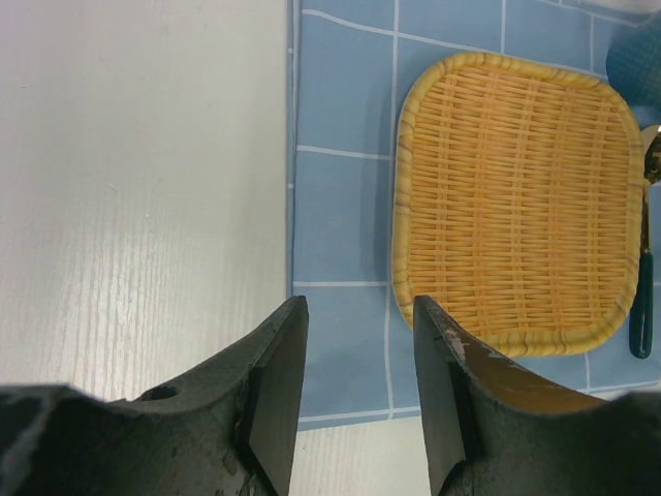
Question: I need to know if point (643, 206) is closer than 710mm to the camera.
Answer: yep

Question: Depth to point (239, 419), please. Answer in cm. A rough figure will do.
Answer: ~7cm

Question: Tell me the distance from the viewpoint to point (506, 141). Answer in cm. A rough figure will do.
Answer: ~30cm

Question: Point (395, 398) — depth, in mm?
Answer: ~284mm

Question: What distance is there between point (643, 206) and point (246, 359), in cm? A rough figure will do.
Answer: ~35cm

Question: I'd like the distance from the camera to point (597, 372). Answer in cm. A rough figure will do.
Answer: ~33cm

